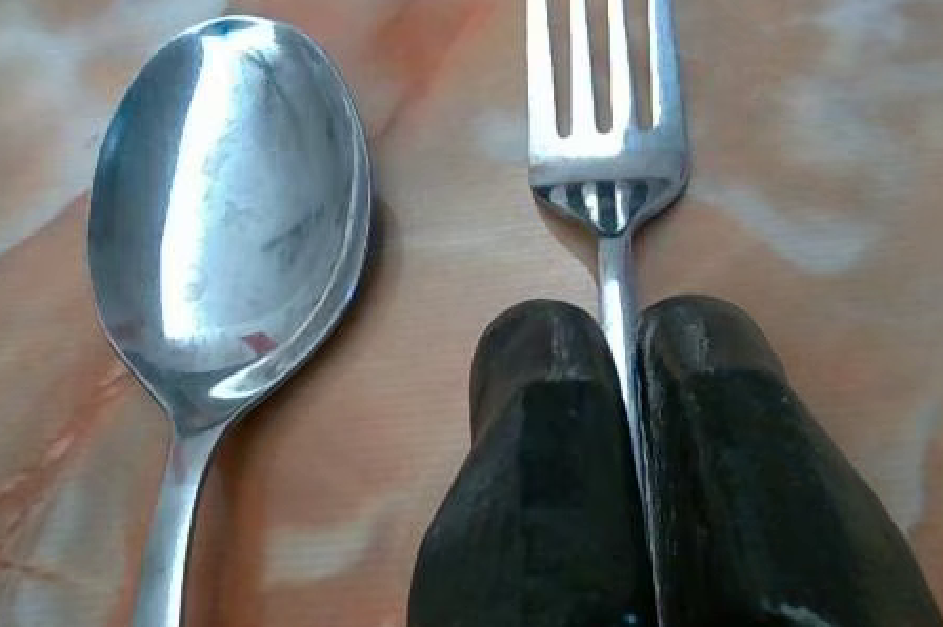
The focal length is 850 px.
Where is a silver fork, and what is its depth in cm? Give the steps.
Position in the image: (611, 175)
Edges: (533, 190), (683, 187)
Apparent span = sqrt((683 - 533)**2 + (190 - 187)**2) = 150 px
True span ~ 2.1 cm
Distance from the camera = focal length * true span / apparent span = 850 * 2.1 / 150 = 11.9 cm
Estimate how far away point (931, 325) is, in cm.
10.1
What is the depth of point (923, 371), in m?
0.098
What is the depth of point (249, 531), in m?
0.097
